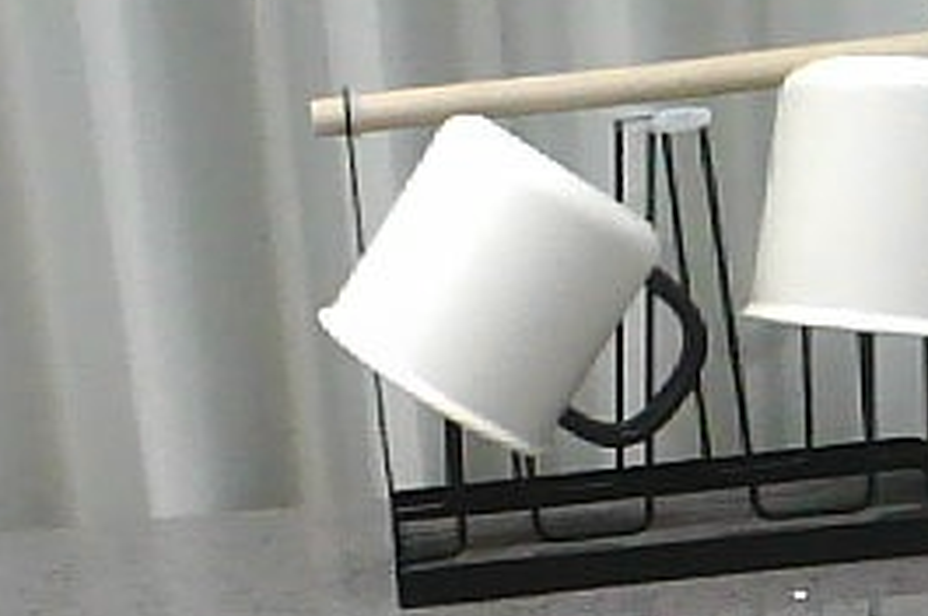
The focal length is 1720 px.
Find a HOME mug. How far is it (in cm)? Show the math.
Pixel: (499, 274)
Endpoints: (460, 422), (606, 196)
Apparent size = sqrt((606 - 460)^2 + (422 - 196)^2) = 269 px
Real size ≈ 8.7 cm
Distance = focal length * real size / apparent size = 1720 * 8.7 / 269 = 55.6 cm
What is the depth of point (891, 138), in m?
0.552
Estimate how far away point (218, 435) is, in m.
0.788
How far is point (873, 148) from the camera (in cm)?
55.5
